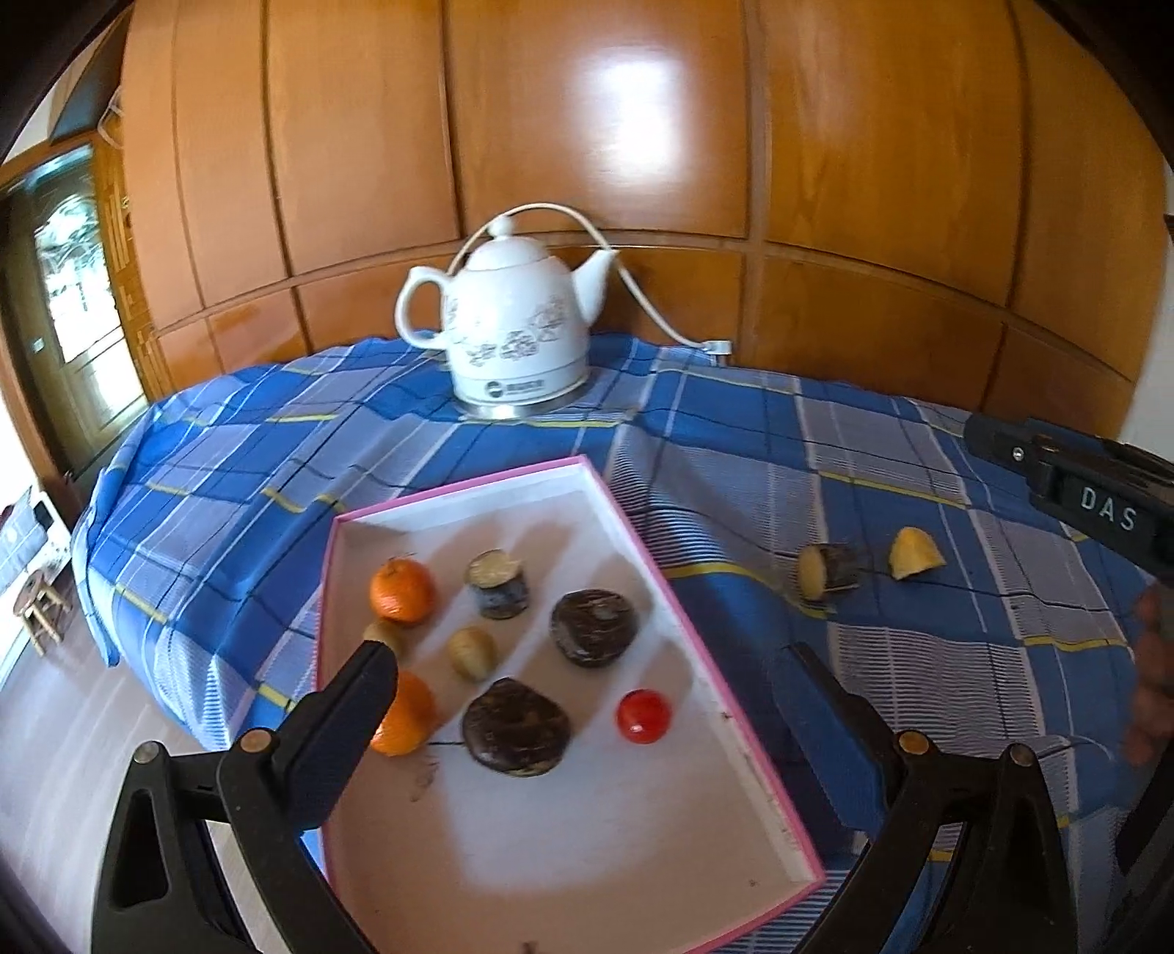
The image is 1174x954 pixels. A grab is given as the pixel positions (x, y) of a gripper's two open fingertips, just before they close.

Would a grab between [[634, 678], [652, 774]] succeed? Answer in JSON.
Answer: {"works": true}

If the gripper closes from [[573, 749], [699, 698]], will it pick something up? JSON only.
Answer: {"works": false, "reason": "blocked"}

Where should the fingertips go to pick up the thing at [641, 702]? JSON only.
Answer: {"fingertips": [[594, 718], [691, 729]]}

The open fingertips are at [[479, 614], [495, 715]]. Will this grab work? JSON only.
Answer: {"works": false, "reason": "blocked"}

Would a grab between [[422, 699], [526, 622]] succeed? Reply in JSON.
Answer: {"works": true}

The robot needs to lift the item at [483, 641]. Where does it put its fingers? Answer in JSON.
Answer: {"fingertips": [[438, 680], [517, 645]]}

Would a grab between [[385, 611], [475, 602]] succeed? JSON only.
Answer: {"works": false, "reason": "finger_hits_object"}

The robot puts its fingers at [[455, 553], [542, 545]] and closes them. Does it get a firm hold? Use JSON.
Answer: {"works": false, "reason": "misses"}

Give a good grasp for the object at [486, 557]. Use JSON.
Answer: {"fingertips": [[456, 605], [543, 580]]}

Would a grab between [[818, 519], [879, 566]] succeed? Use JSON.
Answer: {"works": false, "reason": "misses"}

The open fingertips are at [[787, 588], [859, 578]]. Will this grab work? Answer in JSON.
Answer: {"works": true}

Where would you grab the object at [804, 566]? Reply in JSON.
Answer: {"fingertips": [[779, 556], [863, 601]]}

